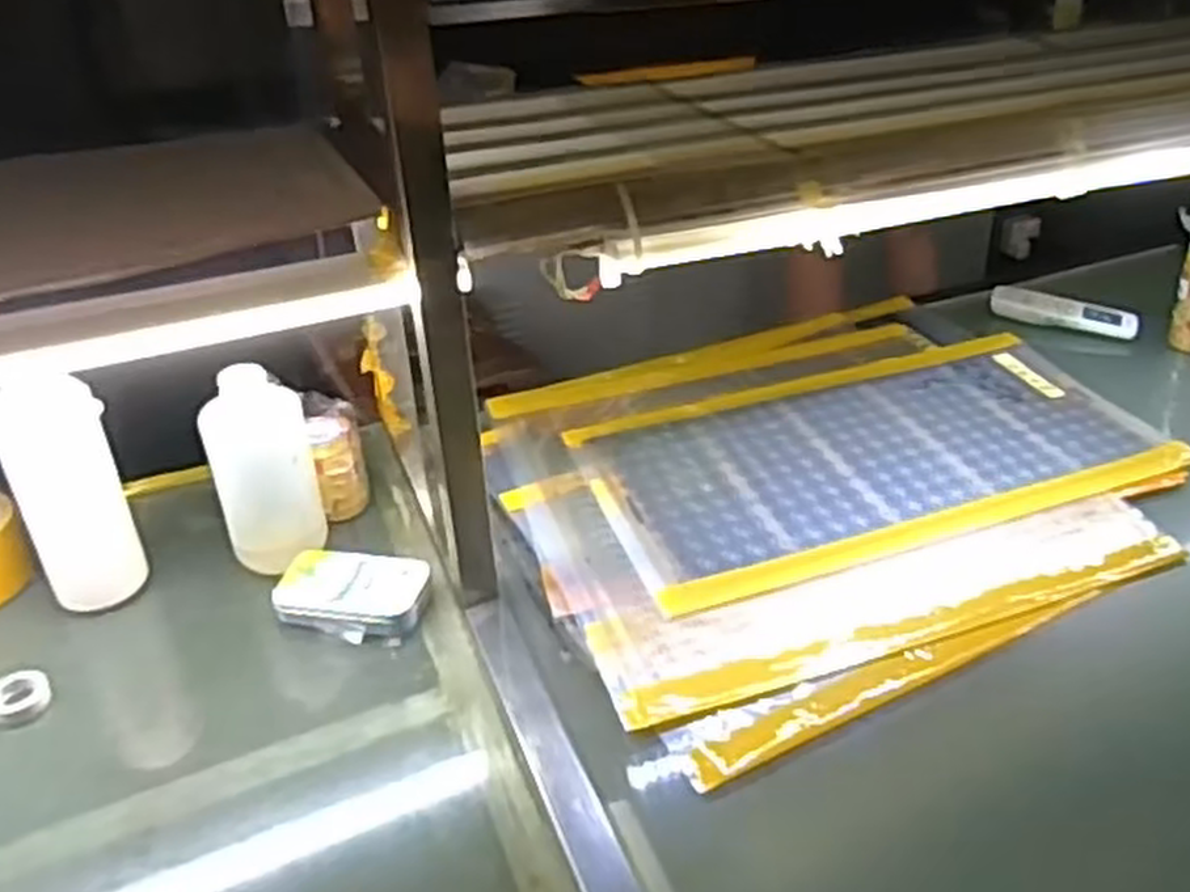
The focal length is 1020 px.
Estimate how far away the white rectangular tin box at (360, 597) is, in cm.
77.8
